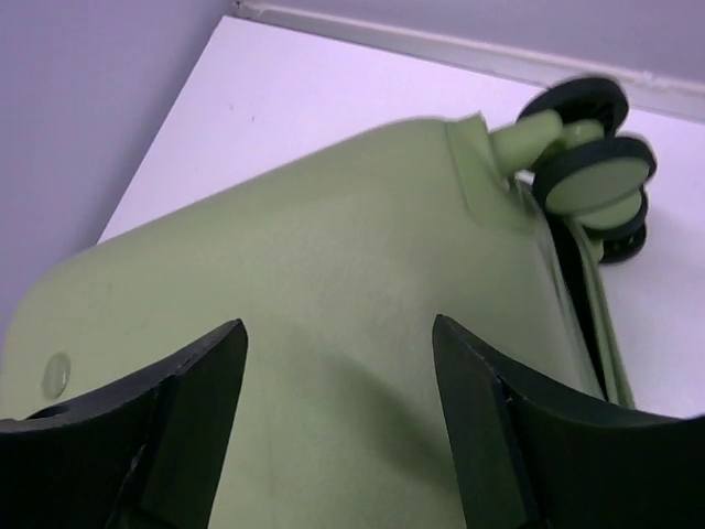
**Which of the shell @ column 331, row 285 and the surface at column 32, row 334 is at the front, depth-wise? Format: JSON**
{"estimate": "shell @ column 331, row 285"}

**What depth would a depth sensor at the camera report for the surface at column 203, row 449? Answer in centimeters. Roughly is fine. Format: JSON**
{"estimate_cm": 10}

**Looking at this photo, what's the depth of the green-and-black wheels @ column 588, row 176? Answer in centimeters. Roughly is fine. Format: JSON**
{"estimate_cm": 24}

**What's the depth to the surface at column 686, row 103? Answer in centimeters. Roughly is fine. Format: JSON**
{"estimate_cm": 37}

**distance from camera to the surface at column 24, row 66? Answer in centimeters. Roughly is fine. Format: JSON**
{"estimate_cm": 55}

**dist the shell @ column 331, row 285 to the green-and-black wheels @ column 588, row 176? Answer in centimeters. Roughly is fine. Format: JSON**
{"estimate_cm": 16}

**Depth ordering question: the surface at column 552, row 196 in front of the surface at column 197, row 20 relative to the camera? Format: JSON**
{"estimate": true}

